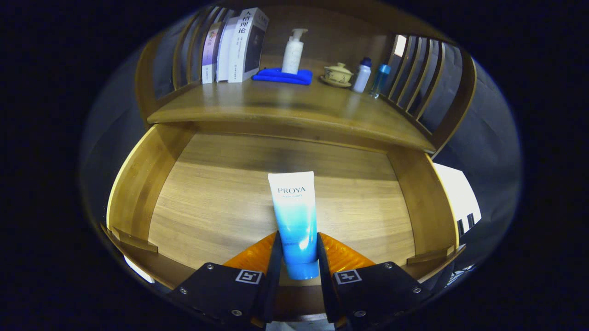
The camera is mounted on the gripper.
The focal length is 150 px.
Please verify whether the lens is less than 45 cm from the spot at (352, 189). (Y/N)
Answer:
Y
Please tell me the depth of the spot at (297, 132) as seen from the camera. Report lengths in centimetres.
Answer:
approx. 30.1 cm
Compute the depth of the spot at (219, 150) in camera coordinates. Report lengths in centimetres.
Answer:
approx. 26.8 cm
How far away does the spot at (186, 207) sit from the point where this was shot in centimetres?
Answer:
approx. 19.1 cm
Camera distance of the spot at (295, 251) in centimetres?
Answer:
approx. 11.3 cm
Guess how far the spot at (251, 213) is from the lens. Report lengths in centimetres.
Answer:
approx. 20.9 cm
